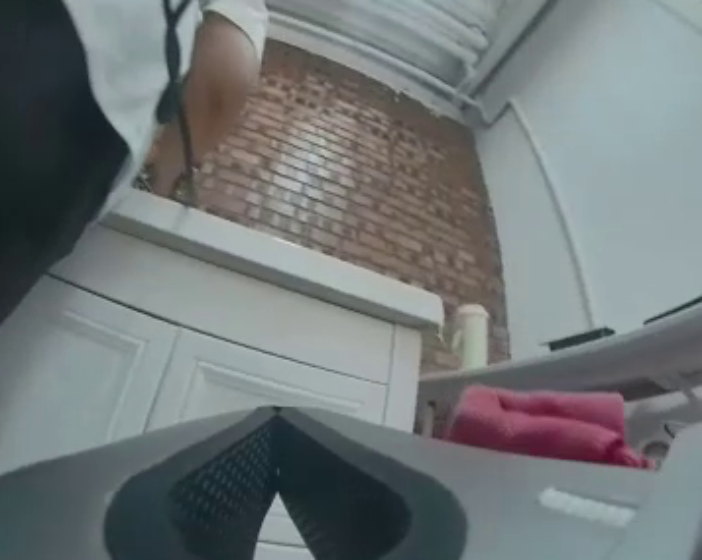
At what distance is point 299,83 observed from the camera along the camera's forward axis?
1339 millimetres

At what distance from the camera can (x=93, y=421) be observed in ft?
0.77

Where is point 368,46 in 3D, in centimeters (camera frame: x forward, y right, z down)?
(156.9, 17.7, -143.4)

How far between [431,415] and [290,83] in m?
1.56

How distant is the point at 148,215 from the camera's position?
0.31 metres

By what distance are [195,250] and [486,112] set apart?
2.11 metres

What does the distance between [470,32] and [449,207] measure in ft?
3.94

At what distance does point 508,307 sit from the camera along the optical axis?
1.41 meters

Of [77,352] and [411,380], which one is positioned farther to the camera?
[411,380]

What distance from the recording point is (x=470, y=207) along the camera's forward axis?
1555mm

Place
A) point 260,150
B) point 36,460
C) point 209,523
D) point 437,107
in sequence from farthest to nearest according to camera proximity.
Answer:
point 437,107
point 260,150
point 36,460
point 209,523

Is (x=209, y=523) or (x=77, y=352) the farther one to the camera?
(x=77, y=352)

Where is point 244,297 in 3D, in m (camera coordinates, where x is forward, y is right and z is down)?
(0.372, -0.139, 0.024)

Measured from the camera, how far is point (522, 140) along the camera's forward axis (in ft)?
5.03

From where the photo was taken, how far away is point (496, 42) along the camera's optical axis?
1.54m

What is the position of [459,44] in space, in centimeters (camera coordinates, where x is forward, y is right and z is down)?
(159.1, 75.9, -146.2)

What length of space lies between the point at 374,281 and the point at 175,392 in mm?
299

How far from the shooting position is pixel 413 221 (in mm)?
1304

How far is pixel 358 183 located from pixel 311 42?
3.565 feet

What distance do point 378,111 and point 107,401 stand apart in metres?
1.73

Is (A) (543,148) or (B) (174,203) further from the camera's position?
(A) (543,148)

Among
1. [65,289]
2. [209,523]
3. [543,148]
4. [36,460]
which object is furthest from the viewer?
[543,148]

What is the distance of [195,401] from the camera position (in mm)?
300
